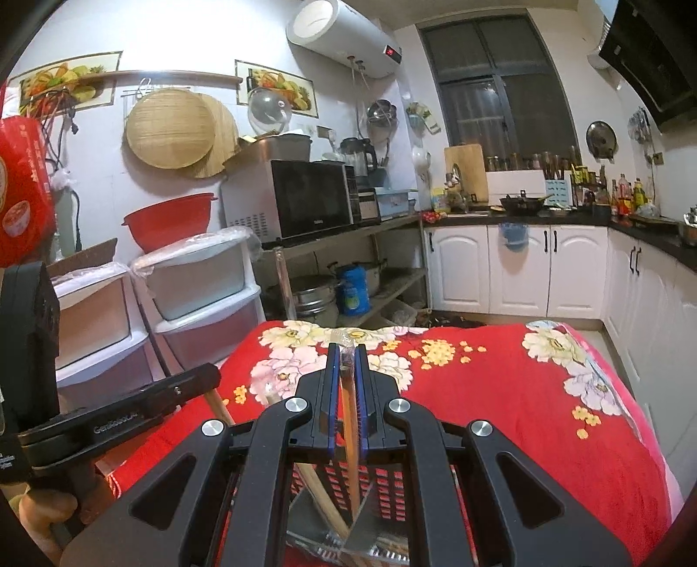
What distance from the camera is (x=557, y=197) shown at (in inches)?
56.74

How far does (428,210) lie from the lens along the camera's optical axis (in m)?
2.033

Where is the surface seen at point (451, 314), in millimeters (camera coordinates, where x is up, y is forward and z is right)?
(-190, 1755, 733)

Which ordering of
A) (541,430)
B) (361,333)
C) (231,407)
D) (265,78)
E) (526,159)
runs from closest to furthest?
(541,430)
(231,407)
(361,333)
(265,78)
(526,159)

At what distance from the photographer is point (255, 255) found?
78.4 centimetres

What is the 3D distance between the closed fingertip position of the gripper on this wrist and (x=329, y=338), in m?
0.469

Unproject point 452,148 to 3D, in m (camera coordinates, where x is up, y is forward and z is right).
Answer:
(1.112, 1.826, 0.856)

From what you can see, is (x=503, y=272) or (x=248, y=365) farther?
(x=503, y=272)

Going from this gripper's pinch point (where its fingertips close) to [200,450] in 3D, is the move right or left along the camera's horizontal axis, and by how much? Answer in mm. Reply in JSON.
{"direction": "left", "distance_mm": 41}

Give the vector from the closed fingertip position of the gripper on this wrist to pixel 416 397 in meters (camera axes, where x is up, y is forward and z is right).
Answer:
(-0.131, 0.243, 0.106)

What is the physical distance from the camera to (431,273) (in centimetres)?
174.3

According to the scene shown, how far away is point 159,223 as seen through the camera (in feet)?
1.786

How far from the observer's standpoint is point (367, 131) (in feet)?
5.870

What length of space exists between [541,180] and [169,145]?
7.467ft

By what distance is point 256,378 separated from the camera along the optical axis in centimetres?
47.9

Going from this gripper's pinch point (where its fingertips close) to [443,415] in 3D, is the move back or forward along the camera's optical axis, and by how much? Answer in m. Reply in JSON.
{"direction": "forward", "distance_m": 0.195}

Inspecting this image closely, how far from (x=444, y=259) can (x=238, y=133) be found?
1402mm

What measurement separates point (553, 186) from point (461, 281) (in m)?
1.081

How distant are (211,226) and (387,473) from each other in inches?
40.49

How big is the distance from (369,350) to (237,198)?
731 mm

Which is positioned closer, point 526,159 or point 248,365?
point 248,365

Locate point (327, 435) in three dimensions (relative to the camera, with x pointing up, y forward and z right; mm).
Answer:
(-44, 71, -6)

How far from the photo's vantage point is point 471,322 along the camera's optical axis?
1649 millimetres

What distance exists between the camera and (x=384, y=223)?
1271 millimetres

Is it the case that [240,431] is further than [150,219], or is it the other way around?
[150,219]

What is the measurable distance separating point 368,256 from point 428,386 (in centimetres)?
152.3

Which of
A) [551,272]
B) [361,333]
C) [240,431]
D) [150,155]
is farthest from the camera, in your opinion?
[551,272]
